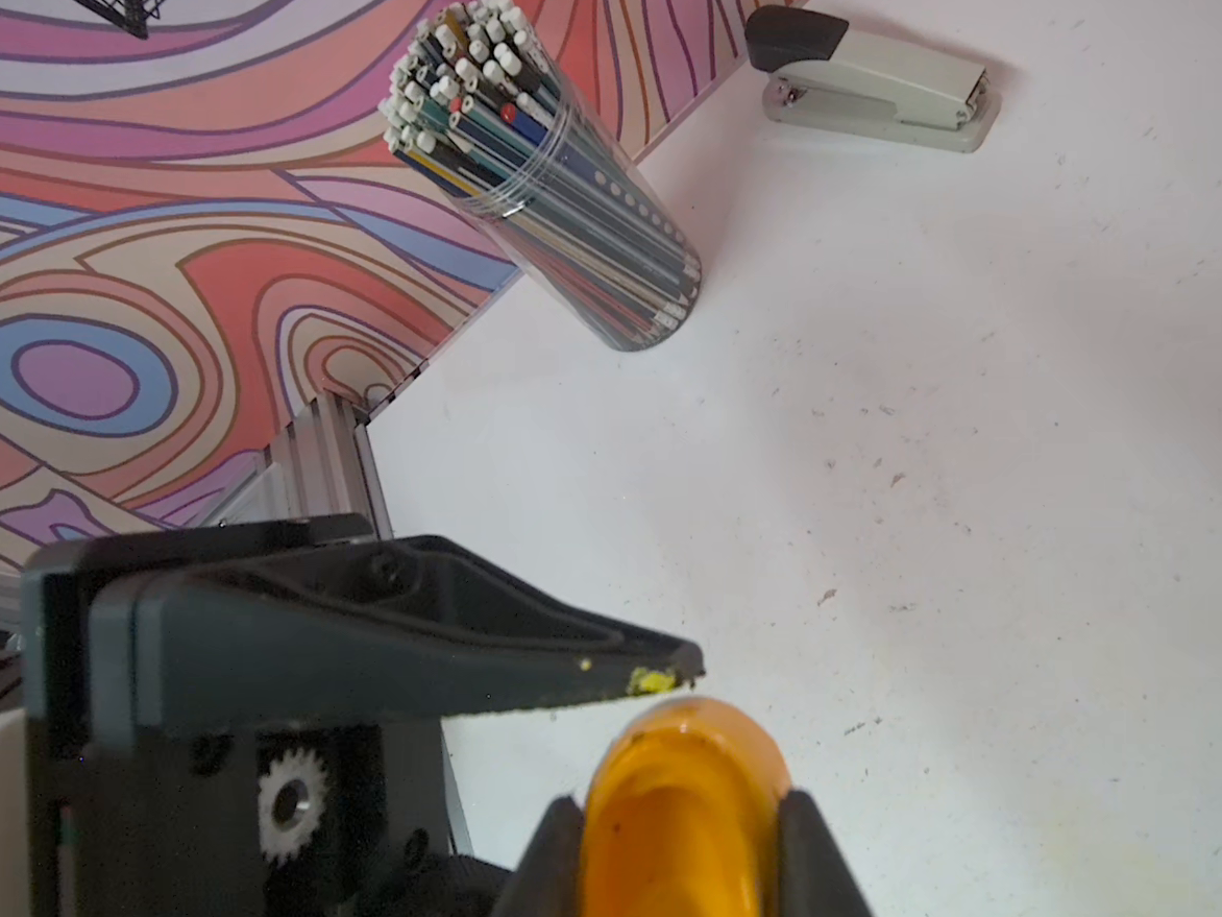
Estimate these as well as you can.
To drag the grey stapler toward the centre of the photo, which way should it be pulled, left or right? Left.
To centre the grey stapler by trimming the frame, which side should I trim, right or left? Left.
